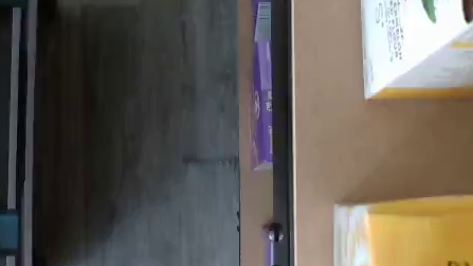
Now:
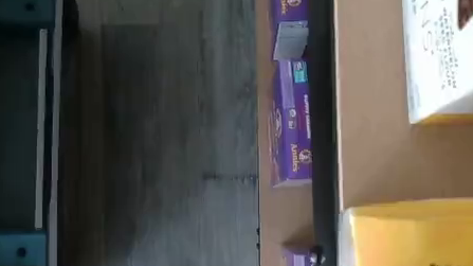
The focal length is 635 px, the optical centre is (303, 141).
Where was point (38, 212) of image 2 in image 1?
[11, 193]
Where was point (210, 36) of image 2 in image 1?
[191, 18]
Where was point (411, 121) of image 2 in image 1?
[366, 96]
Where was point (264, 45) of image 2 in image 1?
[245, 27]
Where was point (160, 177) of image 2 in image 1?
[140, 160]
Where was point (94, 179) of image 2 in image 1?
[74, 162]
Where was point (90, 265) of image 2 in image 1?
[69, 248]
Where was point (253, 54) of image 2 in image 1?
[235, 37]
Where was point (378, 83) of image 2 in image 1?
[334, 57]
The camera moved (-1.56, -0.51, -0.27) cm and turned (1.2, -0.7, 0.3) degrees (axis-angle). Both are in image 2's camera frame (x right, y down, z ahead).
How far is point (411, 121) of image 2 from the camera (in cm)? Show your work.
Match in image 1: (366, 96)
Lens distortion: small
With the camera's turn undone = (366, 96) rotated by (-1.2, 0.7, -0.3) degrees = (374, 109)
Shift in x = 374 - 411 = -37 px
Pixels from centre = 374 - 303 = 71 px
Depth = (focal length · move right - pixels from centre · move ahead) / shift = (635 · (-1.56) - 71 · (-0.27)) / (-37) = (-990.6 - (-19.17)) / (-37) = -971.43 / (-37) = 26.3 cm
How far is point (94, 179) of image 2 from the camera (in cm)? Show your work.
Match in image 1: (74, 162)
Lens distortion: small
With the camera's turn undone = (74, 162) rotated by (-1.2, 0.7, -0.3) degrees = (83, 176)
Shift in x = 83 - 94 = -11 px
Pixels from centre = 83 - 303 = -220 px
Depth = (focal length · move right - pixels from centre · move ahead) / shift = (635 · (-1.56) - (-220) · (-0.27)) / (-11) = (-990.6 - 59.4) / (-11) = -1050 / (-11) = 95.5 cm
